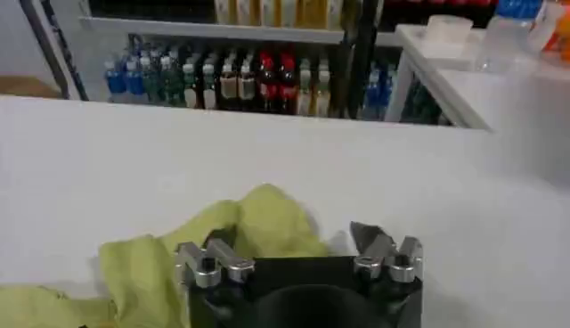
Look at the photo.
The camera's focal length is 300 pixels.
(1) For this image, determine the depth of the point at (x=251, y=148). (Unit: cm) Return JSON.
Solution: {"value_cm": 31.9}
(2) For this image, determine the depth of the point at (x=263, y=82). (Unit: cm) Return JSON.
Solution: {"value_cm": 107.7}
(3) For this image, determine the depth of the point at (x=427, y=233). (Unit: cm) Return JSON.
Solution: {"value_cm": 23.7}
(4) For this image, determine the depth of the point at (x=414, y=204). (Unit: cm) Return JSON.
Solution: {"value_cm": 26.2}
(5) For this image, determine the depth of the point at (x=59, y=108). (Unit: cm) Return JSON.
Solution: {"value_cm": 36.8}
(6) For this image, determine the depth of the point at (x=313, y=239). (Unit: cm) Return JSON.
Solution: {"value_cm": 22.1}
